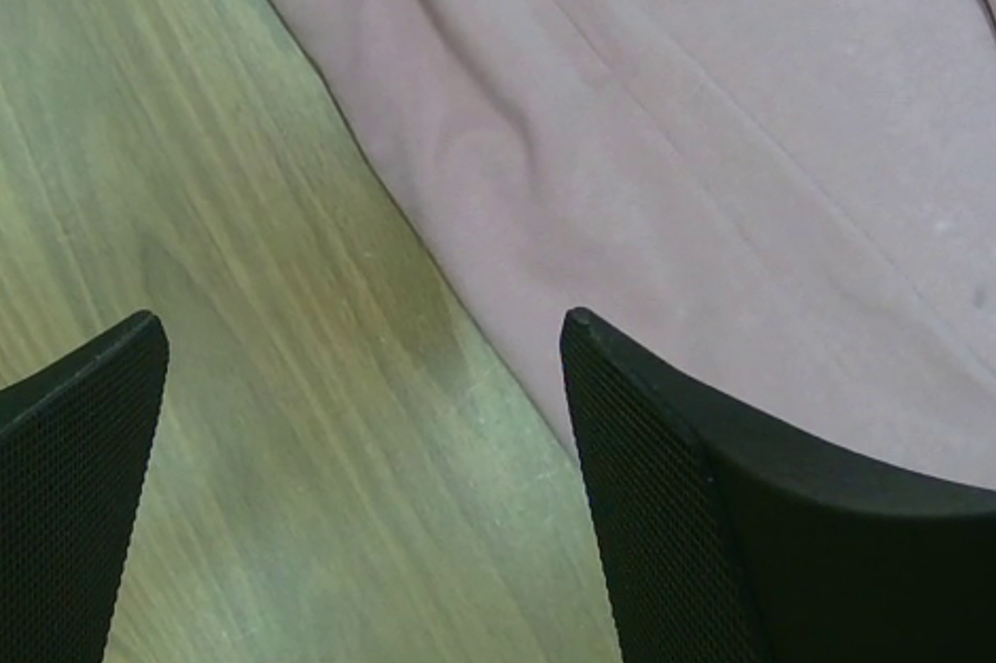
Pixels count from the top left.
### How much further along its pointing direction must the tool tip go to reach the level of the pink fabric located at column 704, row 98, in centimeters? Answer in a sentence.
The axial distance from the jaws to the pink fabric located at column 704, row 98 is 11.6 cm.

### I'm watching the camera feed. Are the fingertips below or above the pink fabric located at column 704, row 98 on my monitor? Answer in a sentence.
The fingertips appear below the pink fabric located at column 704, row 98 in the shot.

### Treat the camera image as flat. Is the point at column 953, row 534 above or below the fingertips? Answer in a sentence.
The point at column 953, row 534 appears below the fingertips in the camera image.

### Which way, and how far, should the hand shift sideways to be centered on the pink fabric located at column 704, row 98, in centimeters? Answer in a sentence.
The left/right displacement of the pink fabric located at column 704, row 98 relative to the tool tip is 10.6 cm to the right.

